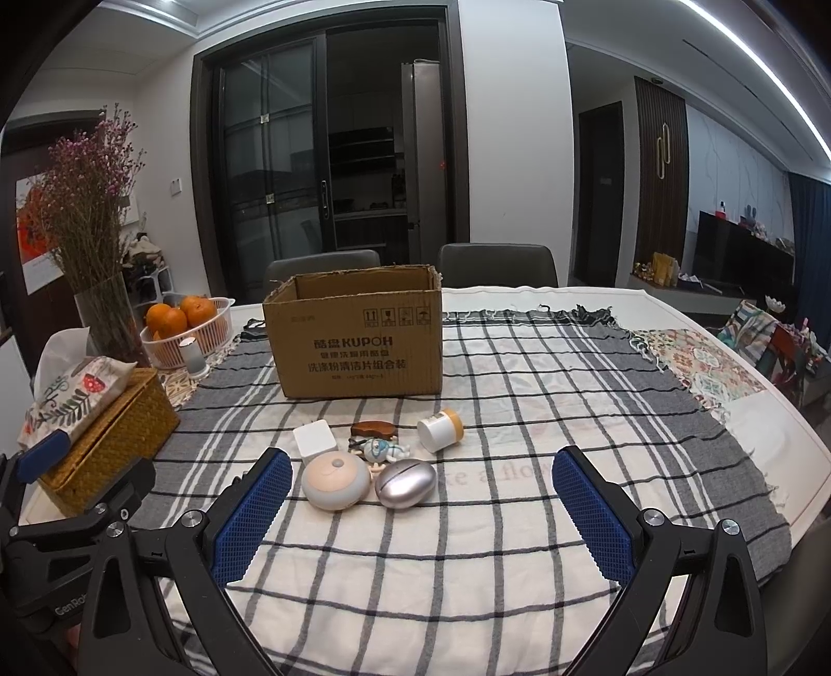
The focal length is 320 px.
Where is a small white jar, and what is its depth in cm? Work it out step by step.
Location: (439, 430)
Endpoints: (433, 415), (448, 446)
Apparent size = √((448 - 433)² + (446 - 415)²) = 34 px
Actual size ≈ 3.8 cm
Depth = focal length · actual size / apparent size = 320 · 3.8 / 34 = 35.8 cm
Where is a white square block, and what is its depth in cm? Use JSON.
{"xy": [315, 438], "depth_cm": 34.8}
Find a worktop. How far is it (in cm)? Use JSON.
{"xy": [519, 545], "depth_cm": 24.3}
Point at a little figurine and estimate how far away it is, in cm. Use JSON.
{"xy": [382, 448], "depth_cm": 33.3}
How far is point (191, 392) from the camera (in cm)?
47.4
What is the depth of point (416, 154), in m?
1.557
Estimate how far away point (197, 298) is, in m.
0.575
